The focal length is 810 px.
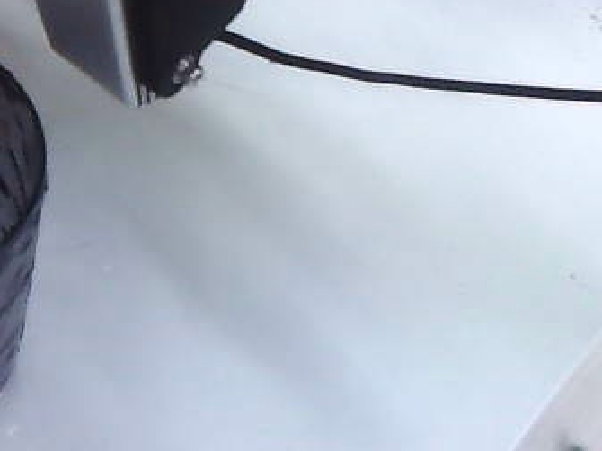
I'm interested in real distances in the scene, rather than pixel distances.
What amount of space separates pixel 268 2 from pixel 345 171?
0.316 ft

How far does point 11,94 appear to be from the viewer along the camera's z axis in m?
0.203

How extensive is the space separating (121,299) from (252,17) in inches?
6.03

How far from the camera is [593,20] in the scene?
443mm

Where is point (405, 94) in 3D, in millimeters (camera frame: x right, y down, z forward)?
(48, -61, 373)

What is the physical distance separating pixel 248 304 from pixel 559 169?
0.171 m

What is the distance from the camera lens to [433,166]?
35.5cm

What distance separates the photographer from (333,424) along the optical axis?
0.922 feet

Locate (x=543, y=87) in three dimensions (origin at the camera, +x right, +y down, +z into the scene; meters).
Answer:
(0.122, -0.070, 0.404)

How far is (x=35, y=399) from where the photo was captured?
10.15 inches

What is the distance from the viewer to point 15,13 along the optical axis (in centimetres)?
33.0

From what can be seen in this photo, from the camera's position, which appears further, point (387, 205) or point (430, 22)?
point (430, 22)

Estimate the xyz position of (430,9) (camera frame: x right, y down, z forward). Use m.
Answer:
(0.066, -0.110, 0.409)

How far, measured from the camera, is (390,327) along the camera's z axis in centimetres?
30.7

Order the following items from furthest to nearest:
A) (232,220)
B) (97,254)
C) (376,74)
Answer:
(376,74) > (232,220) > (97,254)

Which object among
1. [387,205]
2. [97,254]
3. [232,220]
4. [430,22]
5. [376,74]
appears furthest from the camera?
[430,22]

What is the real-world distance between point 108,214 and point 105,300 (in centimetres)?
3.4

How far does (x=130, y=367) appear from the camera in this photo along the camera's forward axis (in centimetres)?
27.1

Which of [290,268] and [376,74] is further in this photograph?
[376,74]

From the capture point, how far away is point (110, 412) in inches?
10.31

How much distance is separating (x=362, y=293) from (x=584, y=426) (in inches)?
4.96

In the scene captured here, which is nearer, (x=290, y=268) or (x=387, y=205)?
(x=290, y=268)

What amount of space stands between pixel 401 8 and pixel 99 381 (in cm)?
23.9
